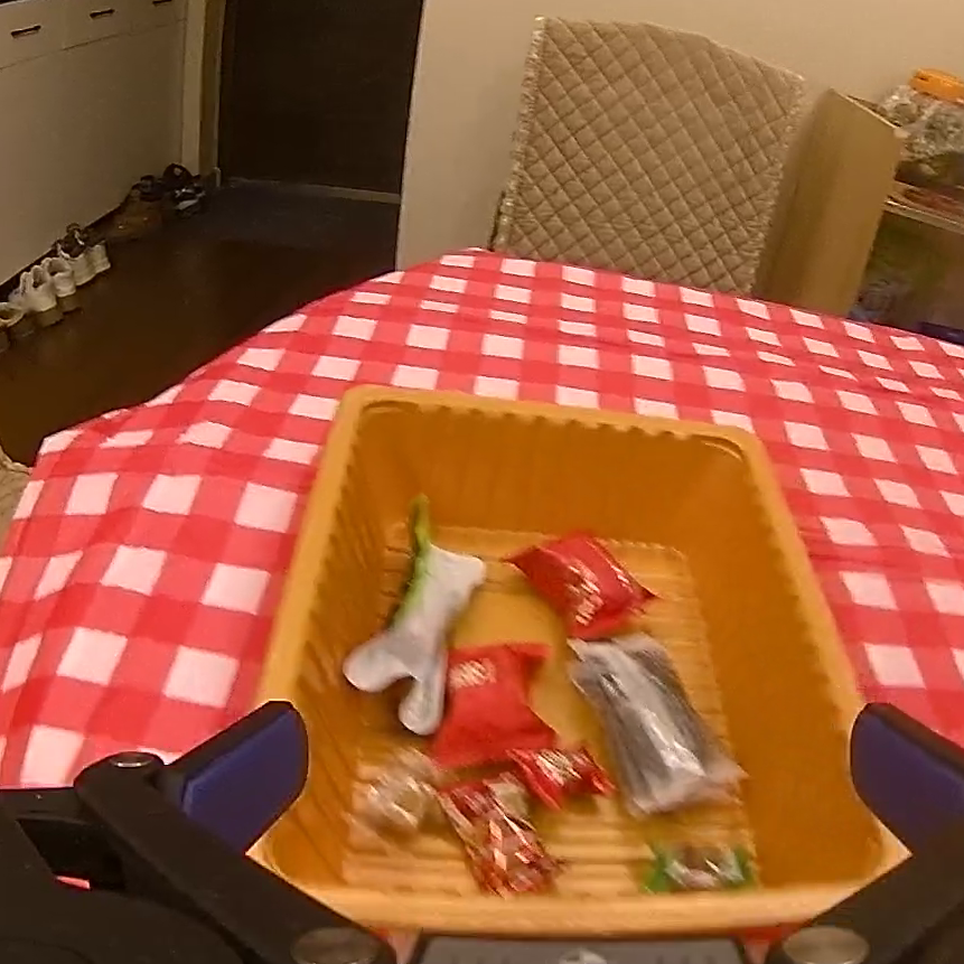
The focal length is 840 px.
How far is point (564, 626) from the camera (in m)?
0.390
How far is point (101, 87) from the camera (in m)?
2.087
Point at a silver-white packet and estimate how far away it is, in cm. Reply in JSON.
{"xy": [424, 645], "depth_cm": 33.8}
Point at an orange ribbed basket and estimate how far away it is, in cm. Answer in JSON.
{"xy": [548, 438], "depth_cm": 41.8}
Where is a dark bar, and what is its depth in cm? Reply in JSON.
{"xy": [648, 729], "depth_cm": 32.2}
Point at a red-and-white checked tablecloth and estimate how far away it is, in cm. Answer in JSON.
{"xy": [939, 516], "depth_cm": 52.7}
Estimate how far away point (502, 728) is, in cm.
31.2
